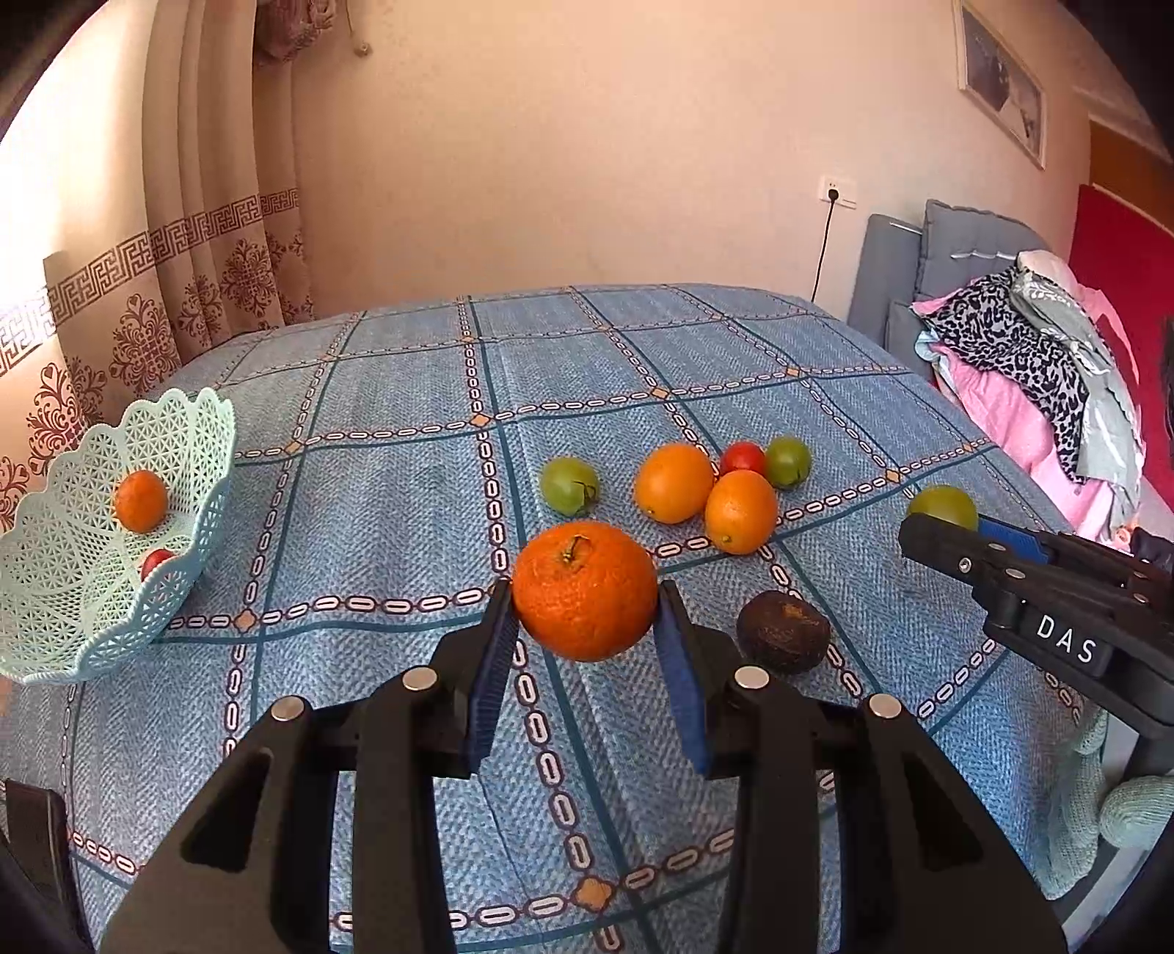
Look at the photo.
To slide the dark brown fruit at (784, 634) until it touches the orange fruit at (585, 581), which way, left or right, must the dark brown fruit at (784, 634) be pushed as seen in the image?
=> left
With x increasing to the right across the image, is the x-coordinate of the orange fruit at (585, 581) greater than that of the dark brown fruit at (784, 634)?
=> no
